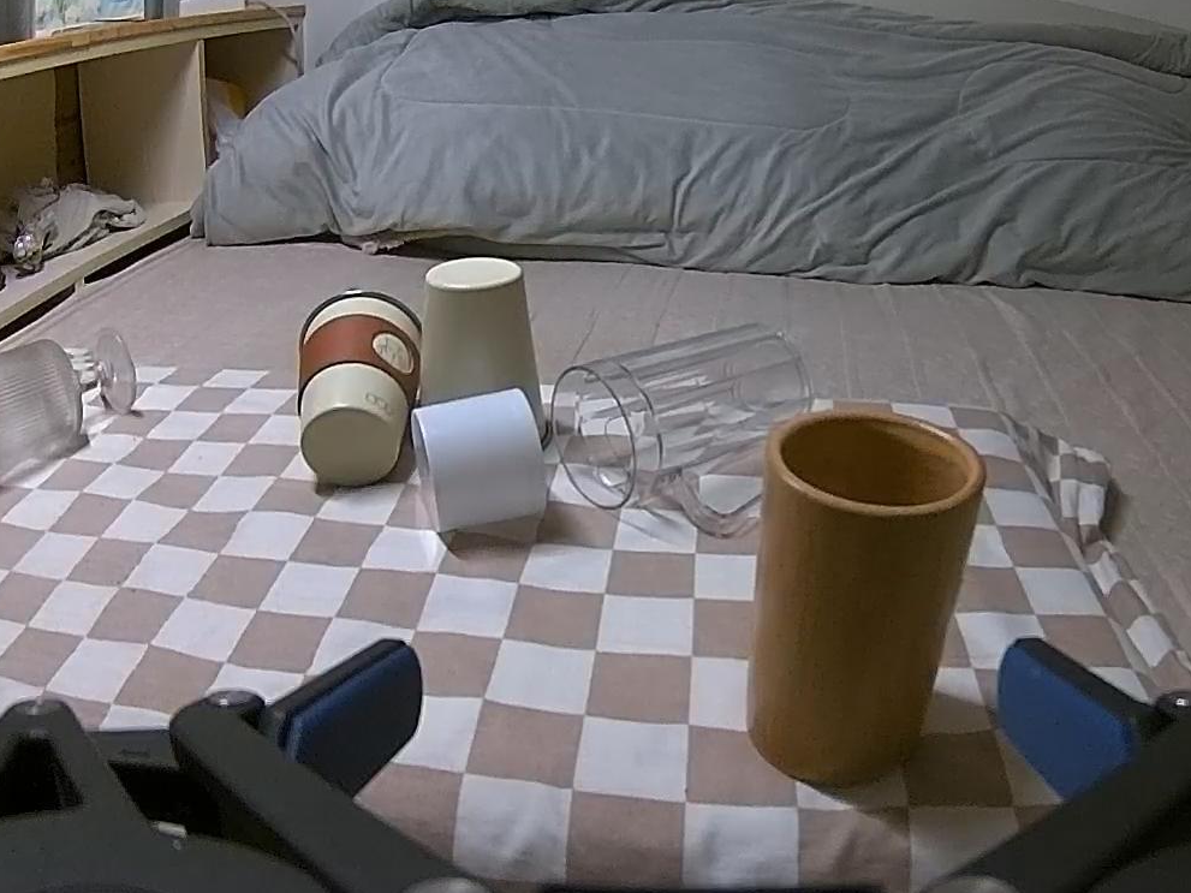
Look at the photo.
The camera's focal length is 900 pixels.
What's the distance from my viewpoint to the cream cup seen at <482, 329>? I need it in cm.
~47.3cm
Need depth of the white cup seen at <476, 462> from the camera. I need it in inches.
~16.1in
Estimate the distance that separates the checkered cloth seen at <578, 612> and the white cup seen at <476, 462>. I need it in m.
~0.087m
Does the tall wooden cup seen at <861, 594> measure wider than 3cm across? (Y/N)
Y
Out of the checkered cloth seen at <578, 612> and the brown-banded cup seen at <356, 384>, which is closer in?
the checkered cloth
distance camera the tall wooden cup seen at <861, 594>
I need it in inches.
~10.4in
